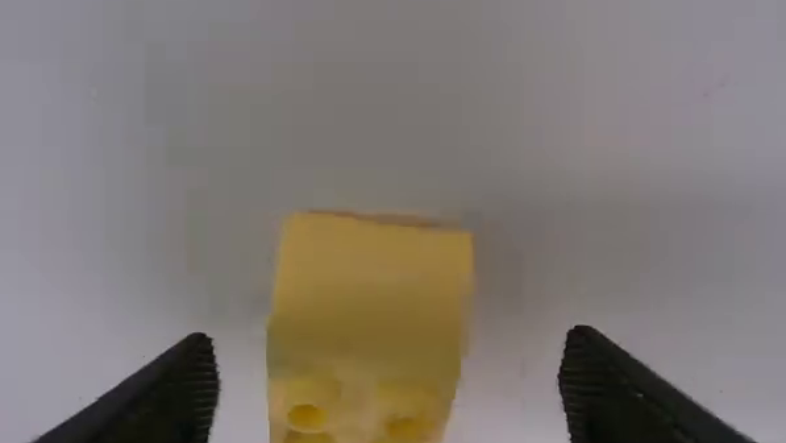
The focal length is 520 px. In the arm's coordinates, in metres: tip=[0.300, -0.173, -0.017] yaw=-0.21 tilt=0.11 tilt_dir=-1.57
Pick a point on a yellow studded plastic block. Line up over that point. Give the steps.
Yellow studded plastic block: at (369, 306)
Spot straight below the gripper: (390, 359)
Gap right in the picture ≈ -0.003 m
Gap up in the picture ≈ 0.019 m
Picture right, in the arm's axes = (cos(yaw), sin(yaw)) = (cos(-0.21), sin(-0.21)) = (0.978, -0.208)
Picture up, in the arm's axes = (-sin(yaw), cos(yaw)) = (0.208, 0.978)
Move = gap right · picture right + gap up · picture up = -0.003 · (0.978, -0.208) + 0.019 · (0.208, 0.978) = (0.001, 0.019) m
Target = tip + move = (0.300, -0.173) + (0.001, 0.019) = (0.301, -0.154) m
Length of the move = √(0.001² + 0.019²) = 0.019 m
Lined up to begin with (within 0.02 m)? 0.019 < 0.02, so yes
